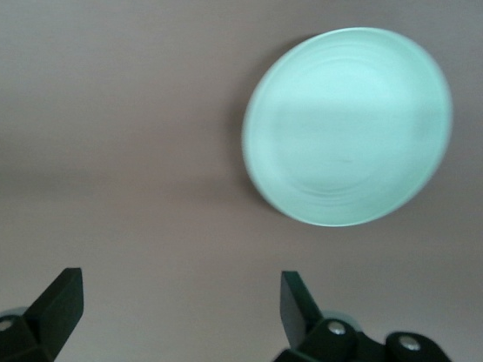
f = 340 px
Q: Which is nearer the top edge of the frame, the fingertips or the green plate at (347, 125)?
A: The green plate at (347, 125)
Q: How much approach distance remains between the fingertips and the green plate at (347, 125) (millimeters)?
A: Roughly 232 millimeters
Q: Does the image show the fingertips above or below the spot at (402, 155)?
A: Below
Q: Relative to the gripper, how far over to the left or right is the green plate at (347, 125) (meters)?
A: 0.176 meters right
